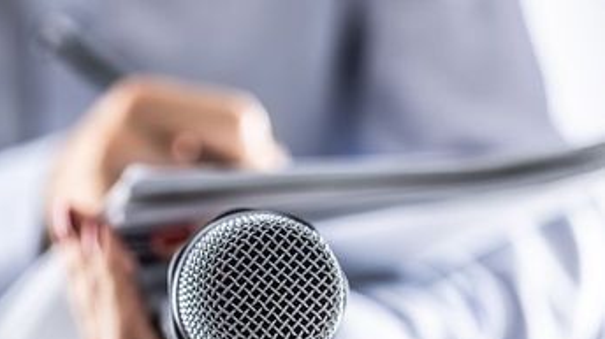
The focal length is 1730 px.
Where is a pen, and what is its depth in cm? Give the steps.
Position in the image: (80, 51)
Edges: (44, 23), (118, 79)
Span in the image = √((118 − 44)² + (79 − 23)²) = 93 px
True span ≈ 4.6 cm
Depth = focal length × true span ÷ span in the image = 1730 × 4.6 ÷ 93 = 85.6 cm
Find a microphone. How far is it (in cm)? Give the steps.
Position in the image: (254, 299)
Edges: (164, 336), (338, 264)
Span in the image = √((338 − 164)² + (336 − 264)²) = 188 px
True span ≈ 5.2 cm
Depth = focal length × true span ÷ span in the image = 1730 × 5.2 ÷ 188 = 47.9 cm
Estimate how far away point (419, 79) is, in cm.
90.0
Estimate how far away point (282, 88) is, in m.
0.913
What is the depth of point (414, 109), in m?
0.905
